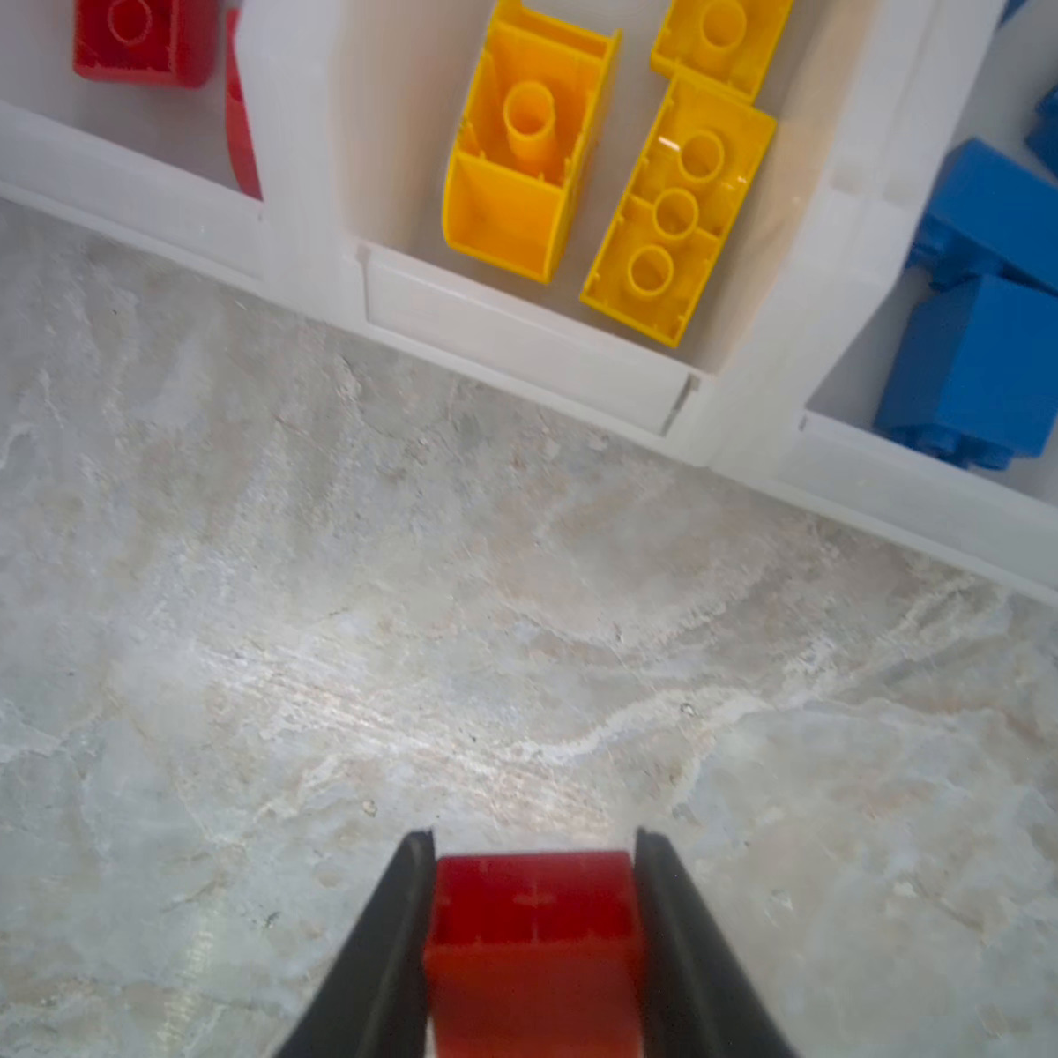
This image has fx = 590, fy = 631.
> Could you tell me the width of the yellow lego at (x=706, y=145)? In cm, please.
Around 3.2 centimeters across.
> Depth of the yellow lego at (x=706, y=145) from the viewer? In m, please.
Approximately 0.168 meters.
